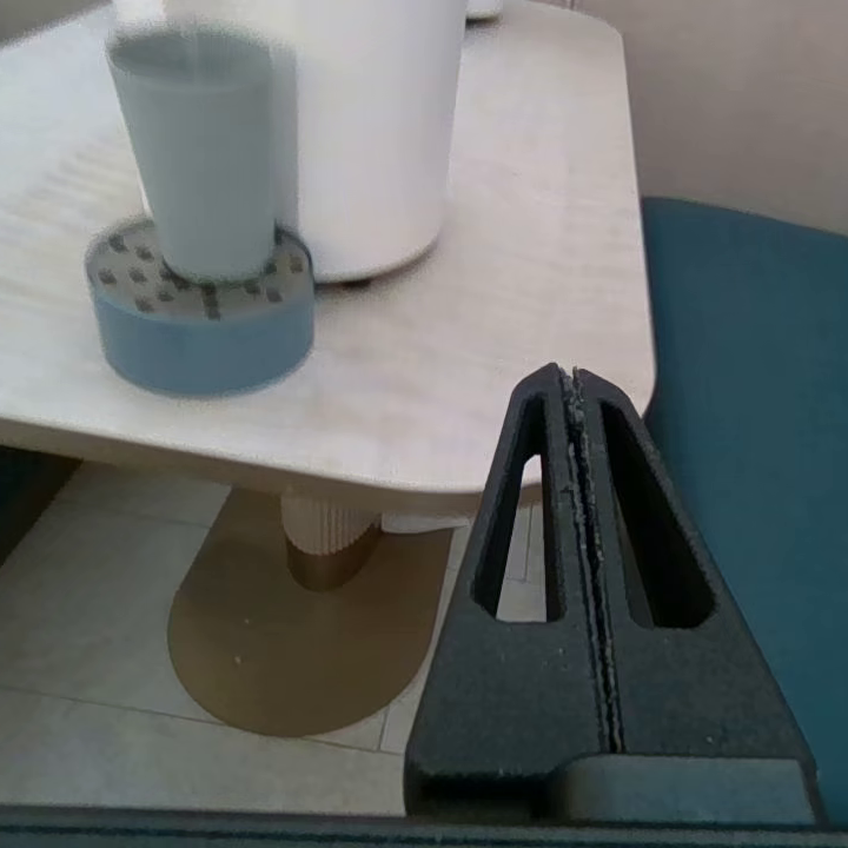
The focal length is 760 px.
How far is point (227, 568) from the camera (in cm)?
123.8
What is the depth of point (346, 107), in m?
0.433
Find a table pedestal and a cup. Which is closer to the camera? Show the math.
Table pedestal: pixel (302, 616), depth: about 119.6 cm
Cup: pixel (187, 104), depth: about 34.7 cm
Comparison: 34.7 < 119.6
Answer: cup
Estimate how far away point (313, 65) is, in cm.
41.2
